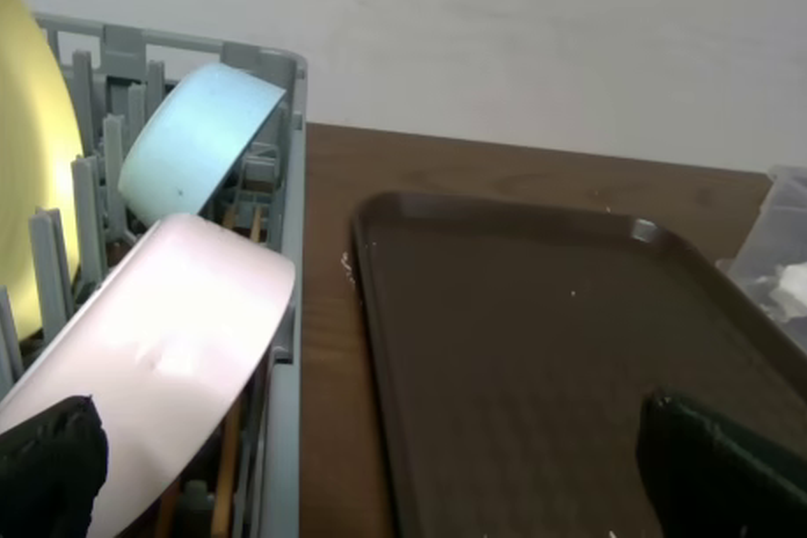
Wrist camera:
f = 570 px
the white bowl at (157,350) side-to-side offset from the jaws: 5.8 cm to the left
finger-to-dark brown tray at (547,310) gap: 32.9 cm
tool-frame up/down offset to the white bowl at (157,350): 3.2 cm down
